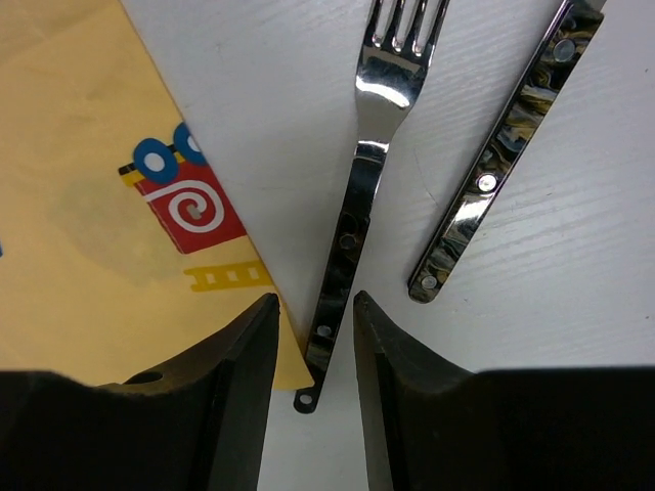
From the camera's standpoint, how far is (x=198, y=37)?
14.3cm

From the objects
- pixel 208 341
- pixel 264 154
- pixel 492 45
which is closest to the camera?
pixel 208 341

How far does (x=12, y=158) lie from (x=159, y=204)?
64 millimetres

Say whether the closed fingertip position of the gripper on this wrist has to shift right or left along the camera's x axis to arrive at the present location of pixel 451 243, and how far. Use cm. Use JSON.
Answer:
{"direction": "right", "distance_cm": 5.4}

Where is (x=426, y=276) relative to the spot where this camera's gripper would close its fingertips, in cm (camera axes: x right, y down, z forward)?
(4.6, -0.7, 2.0)

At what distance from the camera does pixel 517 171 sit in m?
0.154

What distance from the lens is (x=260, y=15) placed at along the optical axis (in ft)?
0.453

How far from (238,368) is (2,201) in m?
0.165

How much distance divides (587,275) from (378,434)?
14.4 centimetres

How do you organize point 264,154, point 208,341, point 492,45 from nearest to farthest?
point 208,341
point 492,45
point 264,154

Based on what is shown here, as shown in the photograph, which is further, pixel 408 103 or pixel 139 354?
pixel 139 354

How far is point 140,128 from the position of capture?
15.9 centimetres

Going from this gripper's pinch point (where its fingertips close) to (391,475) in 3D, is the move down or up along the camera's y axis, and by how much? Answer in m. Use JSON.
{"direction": "down", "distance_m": 0.019}

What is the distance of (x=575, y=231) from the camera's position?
0.163 metres

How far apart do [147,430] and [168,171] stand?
136 mm

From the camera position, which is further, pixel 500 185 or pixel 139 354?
pixel 139 354

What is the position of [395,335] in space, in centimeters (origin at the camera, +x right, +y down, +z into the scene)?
(1.6, 2.2, 10.1)

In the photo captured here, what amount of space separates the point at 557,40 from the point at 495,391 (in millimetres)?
133

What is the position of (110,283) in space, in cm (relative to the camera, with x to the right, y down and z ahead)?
(-10.5, 1.7, 19.3)

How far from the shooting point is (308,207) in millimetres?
168

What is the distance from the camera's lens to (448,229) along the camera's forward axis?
0.159 metres

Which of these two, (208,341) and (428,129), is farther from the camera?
(428,129)

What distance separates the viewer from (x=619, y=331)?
0.182 metres

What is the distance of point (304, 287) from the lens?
0.607 feet

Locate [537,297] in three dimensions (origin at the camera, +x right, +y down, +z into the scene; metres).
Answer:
(0.092, 0.022, 0.178)

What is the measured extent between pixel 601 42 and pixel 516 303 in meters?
0.104

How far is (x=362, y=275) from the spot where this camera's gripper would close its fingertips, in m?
0.037
